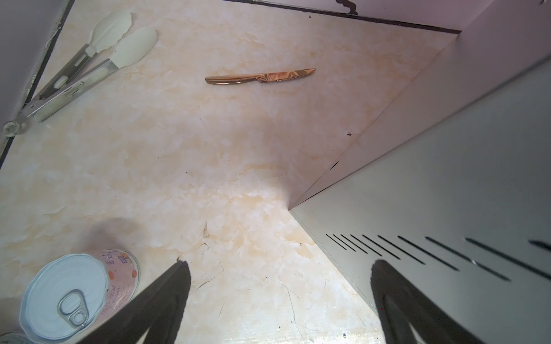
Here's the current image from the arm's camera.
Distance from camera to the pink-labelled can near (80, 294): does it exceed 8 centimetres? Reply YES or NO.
YES
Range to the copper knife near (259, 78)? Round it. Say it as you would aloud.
thirty-seven centimetres
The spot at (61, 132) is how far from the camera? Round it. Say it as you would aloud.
thirty centimetres
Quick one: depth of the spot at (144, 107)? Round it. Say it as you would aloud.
thirty-three centimetres
